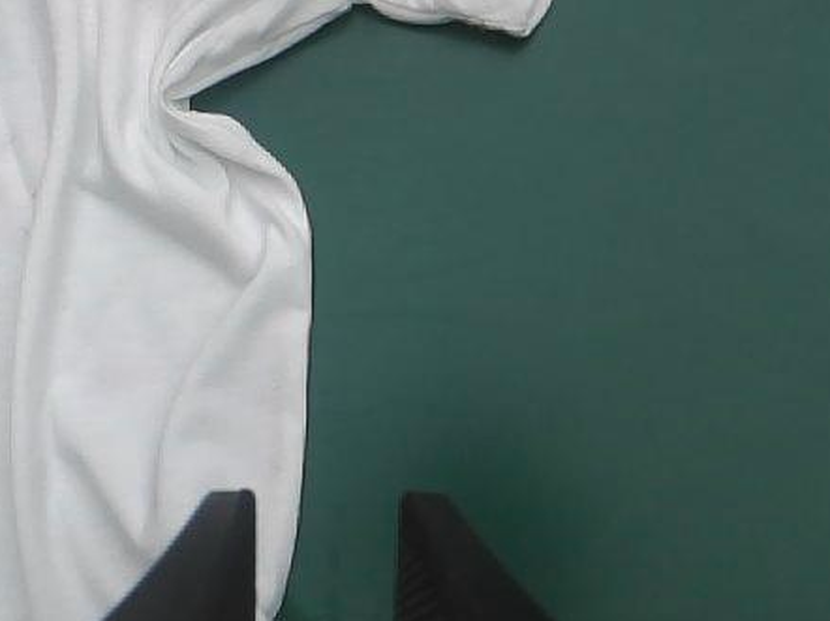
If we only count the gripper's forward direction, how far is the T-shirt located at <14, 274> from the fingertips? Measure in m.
0.227 metres
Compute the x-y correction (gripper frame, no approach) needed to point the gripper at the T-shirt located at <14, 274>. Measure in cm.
11.5 centimetres left; 3.6 centimetres down
